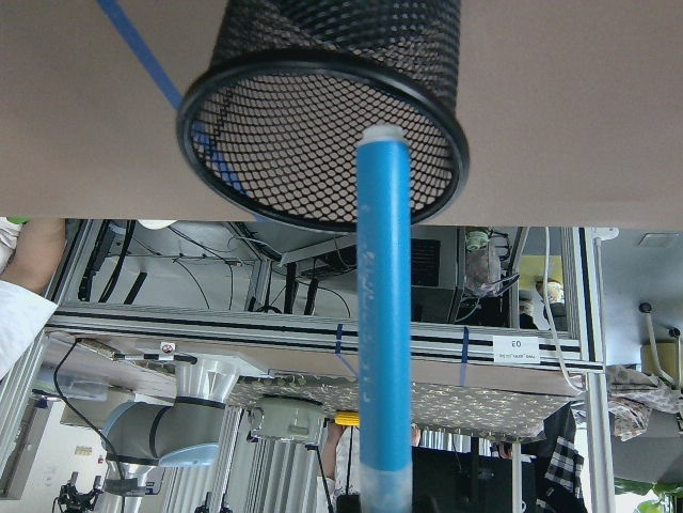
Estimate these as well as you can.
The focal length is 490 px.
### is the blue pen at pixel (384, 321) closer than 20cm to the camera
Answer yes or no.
Yes.

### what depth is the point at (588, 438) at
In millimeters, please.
852mm.

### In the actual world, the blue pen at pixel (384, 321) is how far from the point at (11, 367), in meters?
1.214m.

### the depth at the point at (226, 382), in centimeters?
115.5cm.

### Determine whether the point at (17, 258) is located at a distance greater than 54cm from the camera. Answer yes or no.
Yes.

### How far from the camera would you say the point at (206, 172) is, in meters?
0.169m.

